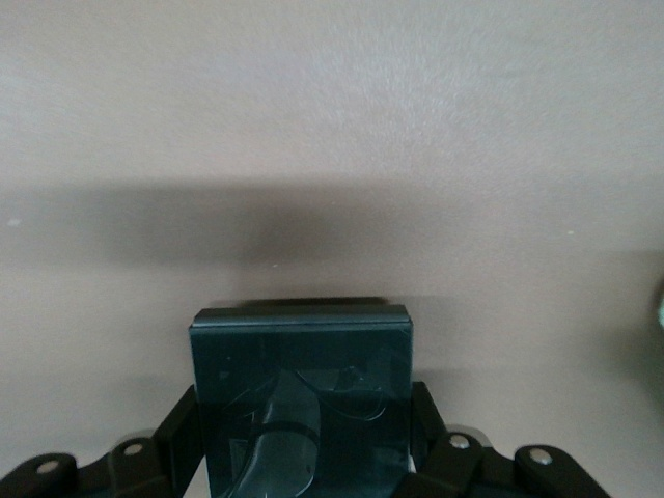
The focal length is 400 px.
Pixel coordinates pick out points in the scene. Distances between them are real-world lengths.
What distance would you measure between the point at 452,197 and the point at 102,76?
12.6 cm

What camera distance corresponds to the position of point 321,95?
0.443ft

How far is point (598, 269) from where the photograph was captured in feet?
0.49

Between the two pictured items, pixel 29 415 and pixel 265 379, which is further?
pixel 29 415

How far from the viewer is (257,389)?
13.2 cm

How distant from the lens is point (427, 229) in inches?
5.74

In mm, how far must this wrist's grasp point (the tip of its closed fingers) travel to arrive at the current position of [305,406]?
32

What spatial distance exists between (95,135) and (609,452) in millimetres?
237

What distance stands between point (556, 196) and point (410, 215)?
5.3 centimetres

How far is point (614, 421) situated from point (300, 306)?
0.462ft

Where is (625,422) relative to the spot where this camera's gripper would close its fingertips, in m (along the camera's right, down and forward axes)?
(0.132, 0.012, 0.002)

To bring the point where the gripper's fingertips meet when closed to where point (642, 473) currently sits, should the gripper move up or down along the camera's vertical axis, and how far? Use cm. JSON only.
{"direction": "down", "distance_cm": 3.6}

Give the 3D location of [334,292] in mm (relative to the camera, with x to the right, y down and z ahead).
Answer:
(0, 15, 151)

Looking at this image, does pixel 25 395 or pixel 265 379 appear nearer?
pixel 265 379

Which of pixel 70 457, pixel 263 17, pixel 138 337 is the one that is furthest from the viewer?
pixel 138 337

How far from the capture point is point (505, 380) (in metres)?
0.16

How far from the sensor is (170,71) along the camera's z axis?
0.13 metres

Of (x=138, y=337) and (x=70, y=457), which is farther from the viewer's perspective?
(x=138, y=337)

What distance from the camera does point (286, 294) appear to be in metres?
0.15

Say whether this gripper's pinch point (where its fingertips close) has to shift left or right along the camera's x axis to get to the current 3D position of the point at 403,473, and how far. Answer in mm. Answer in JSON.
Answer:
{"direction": "right", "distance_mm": 34}

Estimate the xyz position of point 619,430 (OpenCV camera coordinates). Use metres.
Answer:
(0.119, 0.075, 0.166)

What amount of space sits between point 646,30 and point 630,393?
13.6 cm

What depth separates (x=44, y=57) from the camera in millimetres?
131

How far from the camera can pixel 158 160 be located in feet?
0.46

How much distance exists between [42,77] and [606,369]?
0.23 metres

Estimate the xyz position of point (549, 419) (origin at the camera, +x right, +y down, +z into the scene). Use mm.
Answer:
(89, 70, 164)

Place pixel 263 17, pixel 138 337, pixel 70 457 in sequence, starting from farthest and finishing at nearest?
pixel 138 337 > pixel 263 17 > pixel 70 457
